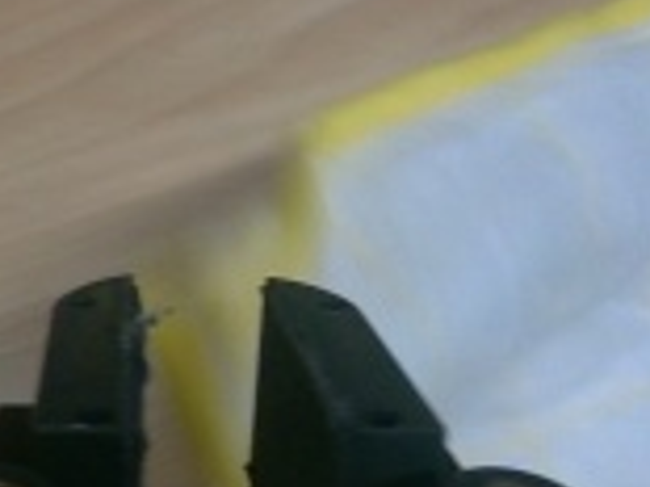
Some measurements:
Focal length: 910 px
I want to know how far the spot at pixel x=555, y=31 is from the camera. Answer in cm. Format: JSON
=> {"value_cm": 26.5}
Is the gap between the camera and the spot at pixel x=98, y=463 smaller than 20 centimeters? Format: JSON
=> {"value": true}
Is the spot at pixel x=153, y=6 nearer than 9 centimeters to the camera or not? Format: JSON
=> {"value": false}
